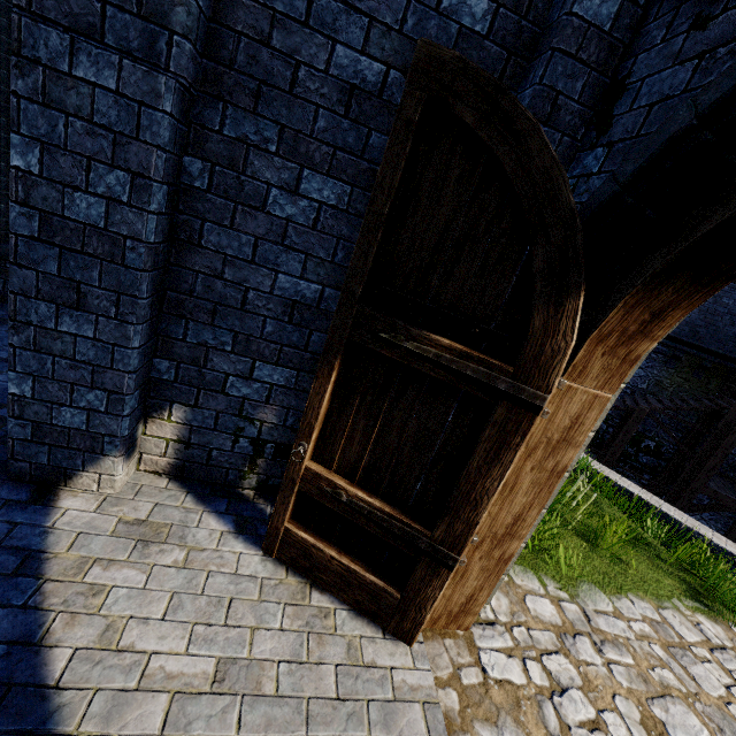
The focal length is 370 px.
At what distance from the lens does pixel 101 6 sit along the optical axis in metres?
1.92

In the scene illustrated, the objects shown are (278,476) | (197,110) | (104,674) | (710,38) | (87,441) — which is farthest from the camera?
(278,476)

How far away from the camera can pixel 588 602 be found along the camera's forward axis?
3725 millimetres

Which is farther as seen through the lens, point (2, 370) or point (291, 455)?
point (2, 370)

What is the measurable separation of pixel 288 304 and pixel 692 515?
21.4 meters

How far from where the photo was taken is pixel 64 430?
2754 millimetres

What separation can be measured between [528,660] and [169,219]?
168 inches

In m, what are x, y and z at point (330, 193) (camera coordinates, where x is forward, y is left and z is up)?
(2.66, 0.27, 1.26)

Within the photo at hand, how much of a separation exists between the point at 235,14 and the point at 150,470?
345cm

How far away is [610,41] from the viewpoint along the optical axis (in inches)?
89.9

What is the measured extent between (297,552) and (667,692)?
3296 millimetres

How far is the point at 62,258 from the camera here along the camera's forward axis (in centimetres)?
233

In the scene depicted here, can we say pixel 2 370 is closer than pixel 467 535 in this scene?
No

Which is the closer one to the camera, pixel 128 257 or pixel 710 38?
pixel 710 38

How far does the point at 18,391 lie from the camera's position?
8.54ft

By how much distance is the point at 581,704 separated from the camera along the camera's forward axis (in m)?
2.72

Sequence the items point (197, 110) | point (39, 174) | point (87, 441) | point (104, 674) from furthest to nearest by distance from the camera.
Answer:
point (87, 441), point (197, 110), point (39, 174), point (104, 674)

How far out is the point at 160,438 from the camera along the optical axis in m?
3.21

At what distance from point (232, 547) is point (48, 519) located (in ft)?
4.27

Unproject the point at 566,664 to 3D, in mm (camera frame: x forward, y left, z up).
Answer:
(2986, -1610, -2403)

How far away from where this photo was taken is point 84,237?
2.30 meters

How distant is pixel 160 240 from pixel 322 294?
117cm

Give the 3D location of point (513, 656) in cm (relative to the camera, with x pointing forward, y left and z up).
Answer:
(290, -115, -227)
